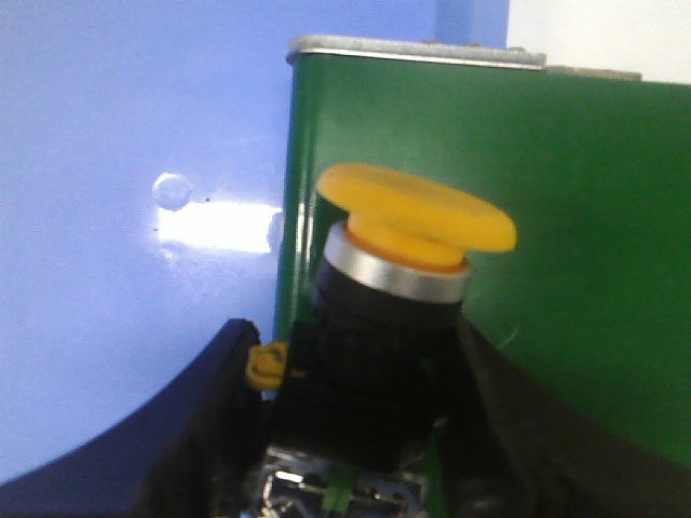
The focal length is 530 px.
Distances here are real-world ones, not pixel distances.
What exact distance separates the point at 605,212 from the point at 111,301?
7.77 inches

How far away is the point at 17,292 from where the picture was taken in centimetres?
22.9

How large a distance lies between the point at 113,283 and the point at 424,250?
0.174 meters

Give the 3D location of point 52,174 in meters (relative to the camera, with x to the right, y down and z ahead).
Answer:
(-0.127, -0.026, 0.230)

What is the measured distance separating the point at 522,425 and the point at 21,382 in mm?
227

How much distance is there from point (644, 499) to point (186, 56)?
0.748ft

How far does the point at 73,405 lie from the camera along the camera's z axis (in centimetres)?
23.0

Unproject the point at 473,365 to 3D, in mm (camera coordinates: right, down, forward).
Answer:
(23, 24, 98)

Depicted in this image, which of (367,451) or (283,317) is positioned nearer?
(367,451)

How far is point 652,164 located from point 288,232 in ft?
0.393

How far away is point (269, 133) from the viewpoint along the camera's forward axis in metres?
0.233

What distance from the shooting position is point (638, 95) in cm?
17.3

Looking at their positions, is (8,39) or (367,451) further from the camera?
(8,39)

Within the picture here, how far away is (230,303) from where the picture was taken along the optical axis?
0.233 metres

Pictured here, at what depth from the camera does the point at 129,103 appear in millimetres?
232

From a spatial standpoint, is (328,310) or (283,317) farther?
(283,317)

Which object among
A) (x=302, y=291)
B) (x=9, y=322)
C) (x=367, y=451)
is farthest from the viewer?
(x=9, y=322)

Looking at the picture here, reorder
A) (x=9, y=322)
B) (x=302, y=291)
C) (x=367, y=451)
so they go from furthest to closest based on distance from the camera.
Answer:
(x=9, y=322)
(x=302, y=291)
(x=367, y=451)

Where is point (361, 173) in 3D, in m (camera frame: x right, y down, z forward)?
(0.003, -0.013, 0.107)

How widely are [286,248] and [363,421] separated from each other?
82 millimetres

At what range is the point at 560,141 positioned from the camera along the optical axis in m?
0.171

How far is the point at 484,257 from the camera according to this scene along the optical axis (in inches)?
6.73

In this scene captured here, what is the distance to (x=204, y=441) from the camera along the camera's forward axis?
3.22 inches
